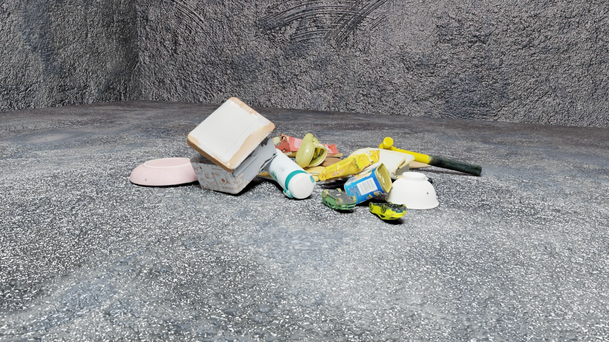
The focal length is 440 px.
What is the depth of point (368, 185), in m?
0.930
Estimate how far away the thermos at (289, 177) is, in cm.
105.5
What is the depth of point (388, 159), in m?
1.136
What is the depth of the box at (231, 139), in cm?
101.0
